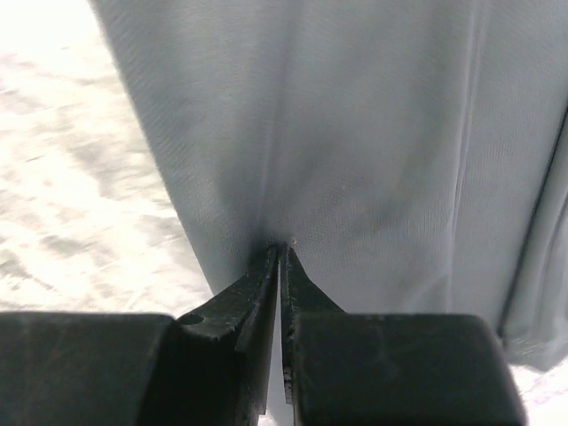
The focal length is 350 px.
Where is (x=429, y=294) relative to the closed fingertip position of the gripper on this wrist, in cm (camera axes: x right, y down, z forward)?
(7.9, 2.6, 3.7)

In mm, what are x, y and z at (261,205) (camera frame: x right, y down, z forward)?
(-12, -2, 137)

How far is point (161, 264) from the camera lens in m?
0.144

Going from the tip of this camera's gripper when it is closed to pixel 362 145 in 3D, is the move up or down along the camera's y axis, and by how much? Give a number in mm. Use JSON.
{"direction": "up", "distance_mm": 43}

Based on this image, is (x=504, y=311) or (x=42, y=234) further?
(x=504, y=311)

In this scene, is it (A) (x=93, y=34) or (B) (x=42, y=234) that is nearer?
(A) (x=93, y=34)

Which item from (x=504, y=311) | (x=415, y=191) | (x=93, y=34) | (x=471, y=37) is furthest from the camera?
(x=504, y=311)

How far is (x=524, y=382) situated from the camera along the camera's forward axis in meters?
0.266

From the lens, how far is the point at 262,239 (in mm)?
146

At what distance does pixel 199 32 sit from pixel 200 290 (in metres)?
0.104

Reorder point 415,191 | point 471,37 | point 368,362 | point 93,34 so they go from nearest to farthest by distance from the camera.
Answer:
point 368,362 → point 93,34 → point 471,37 → point 415,191

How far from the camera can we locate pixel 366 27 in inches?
4.30

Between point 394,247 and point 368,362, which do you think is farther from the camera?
point 394,247

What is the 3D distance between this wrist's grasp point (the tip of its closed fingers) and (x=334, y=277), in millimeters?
34

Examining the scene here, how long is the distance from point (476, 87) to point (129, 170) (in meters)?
0.130

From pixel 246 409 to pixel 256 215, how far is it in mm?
78

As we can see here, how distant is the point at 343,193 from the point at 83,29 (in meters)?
0.102

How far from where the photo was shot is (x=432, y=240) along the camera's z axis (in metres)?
0.164

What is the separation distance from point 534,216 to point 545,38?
8.7cm

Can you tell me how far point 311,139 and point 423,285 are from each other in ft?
0.343

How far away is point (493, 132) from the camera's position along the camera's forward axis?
0.142 m

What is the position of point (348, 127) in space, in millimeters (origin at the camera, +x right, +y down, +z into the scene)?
(21, -31, 127)

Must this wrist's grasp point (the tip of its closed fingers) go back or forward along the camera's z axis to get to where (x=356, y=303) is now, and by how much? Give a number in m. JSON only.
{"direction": "forward", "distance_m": 0.032}

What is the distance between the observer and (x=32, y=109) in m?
0.104

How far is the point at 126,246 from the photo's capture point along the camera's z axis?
13.6 centimetres

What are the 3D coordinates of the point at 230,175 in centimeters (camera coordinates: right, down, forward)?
(-2.2, -1.3, 12.6)

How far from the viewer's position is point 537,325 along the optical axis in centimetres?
21.5
